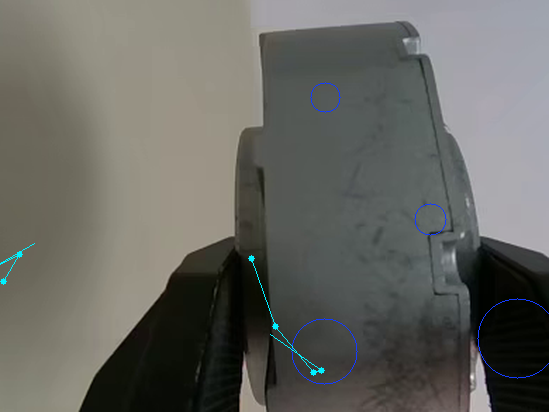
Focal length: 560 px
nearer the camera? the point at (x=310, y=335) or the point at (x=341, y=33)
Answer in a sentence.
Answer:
The nearer to the camera, of the point at (x=310, y=335) and the point at (x=341, y=33), is the point at (x=310, y=335).
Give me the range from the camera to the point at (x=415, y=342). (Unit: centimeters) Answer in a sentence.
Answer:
The camera sees the point at (x=415, y=342) at a depth of 8.1 cm.
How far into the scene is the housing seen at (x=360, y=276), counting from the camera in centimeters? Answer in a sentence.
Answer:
The distance between the lens and the housing seen at (x=360, y=276) is 8.1 cm.
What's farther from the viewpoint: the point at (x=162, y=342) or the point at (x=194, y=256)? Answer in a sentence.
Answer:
Of the point at (x=162, y=342) and the point at (x=194, y=256), the one sitting further away is the point at (x=194, y=256).
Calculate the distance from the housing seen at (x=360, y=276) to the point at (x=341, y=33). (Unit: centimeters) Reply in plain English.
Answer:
Straight-line distance, the housing seen at (x=360, y=276) to the point at (x=341, y=33): 5.0 cm.
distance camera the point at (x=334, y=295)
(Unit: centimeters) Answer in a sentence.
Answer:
The camera's distance to the point at (x=334, y=295) comes out to 8.1 cm.
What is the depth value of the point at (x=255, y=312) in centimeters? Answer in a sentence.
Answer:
The z-distance from the camera to the point at (x=255, y=312) is 9.0 cm.
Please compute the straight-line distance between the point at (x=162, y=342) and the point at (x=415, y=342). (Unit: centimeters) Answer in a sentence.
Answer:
A straight line from the point at (x=162, y=342) to the point at (x=415, y=342) would be 3.7 cm long.
